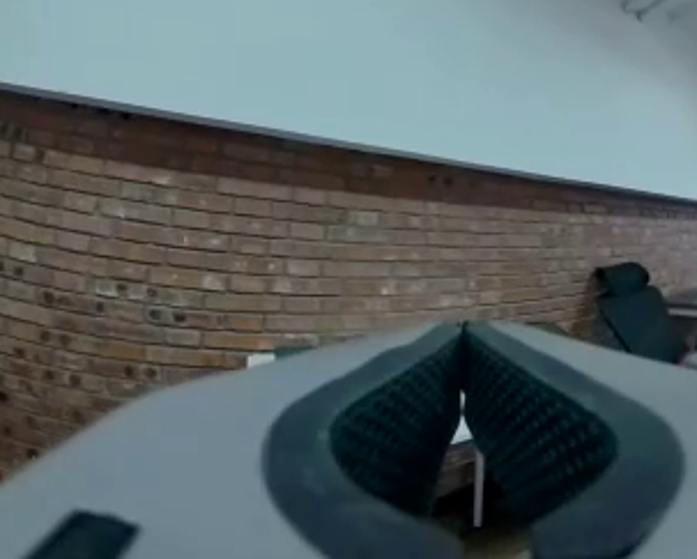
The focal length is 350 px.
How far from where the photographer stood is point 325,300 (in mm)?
1187

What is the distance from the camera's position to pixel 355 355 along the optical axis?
0.102 metres

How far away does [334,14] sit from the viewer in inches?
37.15

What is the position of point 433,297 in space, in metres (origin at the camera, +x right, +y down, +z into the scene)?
(0.301, 0.074, 1.273)

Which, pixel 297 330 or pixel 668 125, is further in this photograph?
pixel 668 125

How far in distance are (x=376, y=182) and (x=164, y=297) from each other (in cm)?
75.9

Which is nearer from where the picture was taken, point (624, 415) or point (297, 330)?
point (624, 415)

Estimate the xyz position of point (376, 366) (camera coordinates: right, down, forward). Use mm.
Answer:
(7, 23, 94)

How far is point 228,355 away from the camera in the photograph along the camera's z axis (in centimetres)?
113.6

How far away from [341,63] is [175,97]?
1.662ft

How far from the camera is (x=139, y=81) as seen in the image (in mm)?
856

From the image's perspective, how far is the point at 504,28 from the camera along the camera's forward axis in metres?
1.098

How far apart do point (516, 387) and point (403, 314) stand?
1177mm

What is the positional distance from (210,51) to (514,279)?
1370 millimetres

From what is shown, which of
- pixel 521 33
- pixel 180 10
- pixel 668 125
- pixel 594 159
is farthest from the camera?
pixel 668 125

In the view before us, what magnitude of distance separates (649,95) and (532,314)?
63.41 inches

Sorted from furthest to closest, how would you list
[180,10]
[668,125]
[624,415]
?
[668,125] > [180,10] > [624,415]

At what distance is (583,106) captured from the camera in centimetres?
123.9

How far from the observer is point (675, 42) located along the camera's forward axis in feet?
4.794

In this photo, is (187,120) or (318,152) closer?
(187,120)

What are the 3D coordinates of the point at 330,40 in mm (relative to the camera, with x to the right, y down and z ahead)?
(-101, -742, 954)

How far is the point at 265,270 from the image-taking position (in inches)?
44.75

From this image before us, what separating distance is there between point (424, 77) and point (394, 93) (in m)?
0.143
